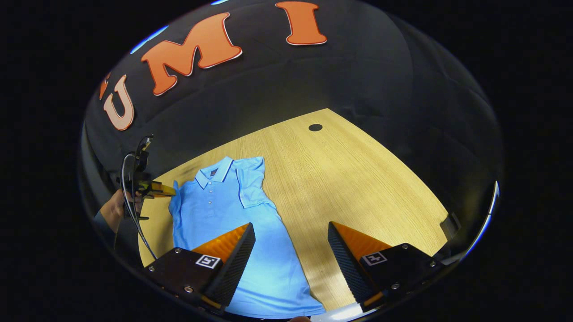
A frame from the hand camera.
In this image, the depth of the desk at (x=358, y=179) is roughly 32.1 centimetres.
In the real scene, pixel (x=337, y=105) and the desk at (x=358, y=179) are separated by 44.8 centimetres, point to point.
Measured from the camera, pixel (x=405, y=185) is 26.0 centimetres away.
A straight line from pixel (x=331, y=177) to pixel (x=405, y=185) would be 20.1 centimetres long.
The distance from the camera to pixel (x=344, y=115) is 64.2 centimetres.
The nearer to the camera, of pixel (x=375, y=92) and pixel (x=269, y=186), is pixel (x=269, y=186).
